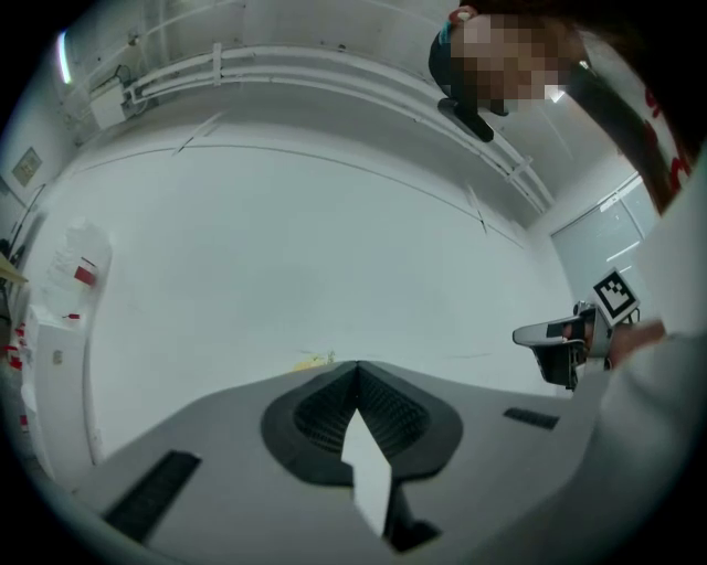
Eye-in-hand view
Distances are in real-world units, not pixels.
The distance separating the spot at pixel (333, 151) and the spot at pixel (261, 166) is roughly 45.5 cm.
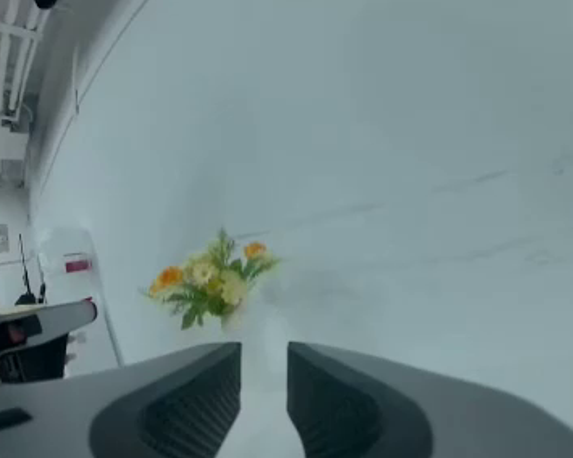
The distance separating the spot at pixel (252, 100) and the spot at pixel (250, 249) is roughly 31.2 cm.
